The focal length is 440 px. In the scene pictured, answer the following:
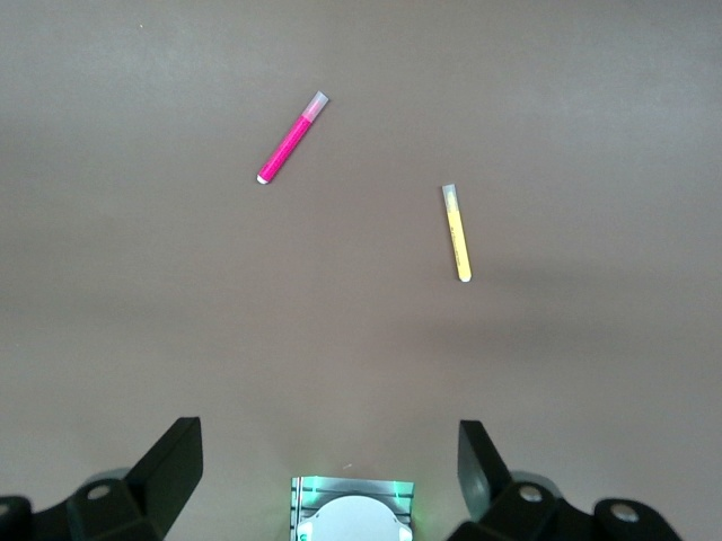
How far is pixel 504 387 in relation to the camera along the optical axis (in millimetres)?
652

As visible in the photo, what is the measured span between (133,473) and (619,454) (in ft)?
2.551

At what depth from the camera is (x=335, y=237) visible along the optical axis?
0.585 metres

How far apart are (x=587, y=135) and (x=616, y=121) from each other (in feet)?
0.129

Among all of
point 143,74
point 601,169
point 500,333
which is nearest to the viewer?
point 143,74

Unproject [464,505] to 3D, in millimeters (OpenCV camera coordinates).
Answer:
(165, 385, 714)

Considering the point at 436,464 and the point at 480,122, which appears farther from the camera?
the point at 436,464

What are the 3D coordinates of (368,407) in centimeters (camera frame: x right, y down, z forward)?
(0.7, 20.4, 65.9)

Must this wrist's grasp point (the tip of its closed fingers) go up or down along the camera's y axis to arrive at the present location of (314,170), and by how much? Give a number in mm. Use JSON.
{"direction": "up", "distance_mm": 190}

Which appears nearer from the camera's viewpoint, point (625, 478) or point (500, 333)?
point (500, 333)

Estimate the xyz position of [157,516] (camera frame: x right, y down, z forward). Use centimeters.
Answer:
(-5.6, 6.7, 11.8)

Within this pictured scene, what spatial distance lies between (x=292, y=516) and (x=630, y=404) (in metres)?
0.566

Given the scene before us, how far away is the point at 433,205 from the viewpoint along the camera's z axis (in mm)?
574

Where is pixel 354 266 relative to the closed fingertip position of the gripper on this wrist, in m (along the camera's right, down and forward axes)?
(-0.002, -0.068, 0.432)

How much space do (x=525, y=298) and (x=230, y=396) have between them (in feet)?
1.484

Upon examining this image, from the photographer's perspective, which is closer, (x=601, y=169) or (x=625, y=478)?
(x=601, y=169)

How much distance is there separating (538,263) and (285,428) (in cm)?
44.5

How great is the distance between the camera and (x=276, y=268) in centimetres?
59.6

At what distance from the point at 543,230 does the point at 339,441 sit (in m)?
0.433

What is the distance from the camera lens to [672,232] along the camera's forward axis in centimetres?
58.8

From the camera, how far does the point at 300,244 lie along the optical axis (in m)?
0.587

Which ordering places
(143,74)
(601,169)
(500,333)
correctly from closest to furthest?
(143,74) → (601,169) → (500,333)

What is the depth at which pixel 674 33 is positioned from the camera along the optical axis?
0.518 meters

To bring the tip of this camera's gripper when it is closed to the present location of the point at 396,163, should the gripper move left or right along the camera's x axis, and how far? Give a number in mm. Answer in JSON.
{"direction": "right", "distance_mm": 53}

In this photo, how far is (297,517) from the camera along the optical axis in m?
0.716

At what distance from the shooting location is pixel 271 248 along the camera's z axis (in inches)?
23.14

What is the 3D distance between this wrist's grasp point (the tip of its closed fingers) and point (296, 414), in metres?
0.529
